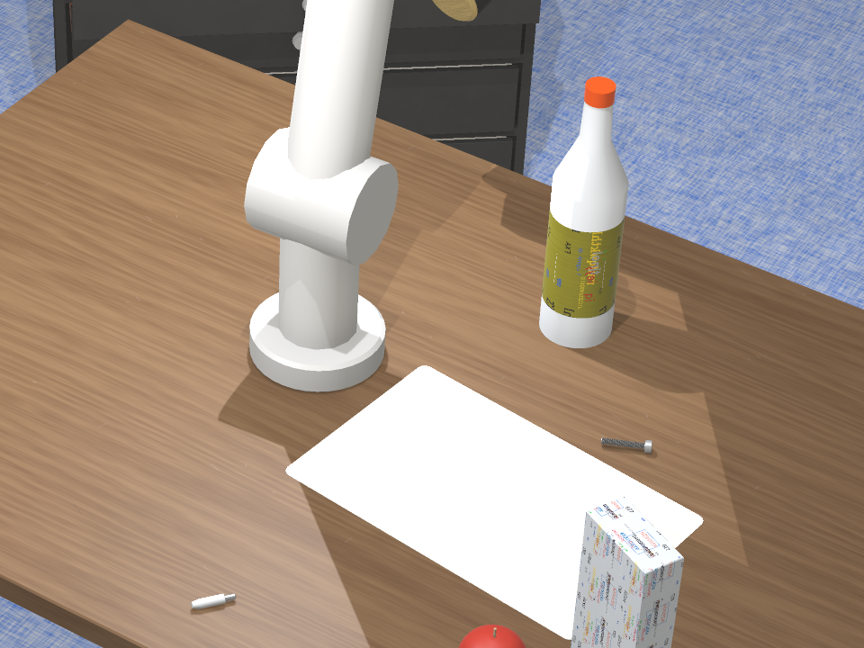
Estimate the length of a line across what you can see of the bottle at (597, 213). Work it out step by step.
Real span ≈ 7.4 cm
Edges: (550, 208), (624, 216)
Apparent span = √((624 - 550)² + (216 - 208)²) = 74 px
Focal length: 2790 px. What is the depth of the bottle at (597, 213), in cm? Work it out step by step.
Distance from the camera = focal length · real span / apparent span = 2790 · 7.4 / 74 = 279.0 cm
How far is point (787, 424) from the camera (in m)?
2.796
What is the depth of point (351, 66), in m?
2.620
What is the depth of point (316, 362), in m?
2.781
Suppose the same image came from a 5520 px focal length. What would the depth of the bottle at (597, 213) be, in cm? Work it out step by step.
Distance from the camera = focal length · real span / apparent span = 5520 · 7.4 / 74 = 552.0 cm
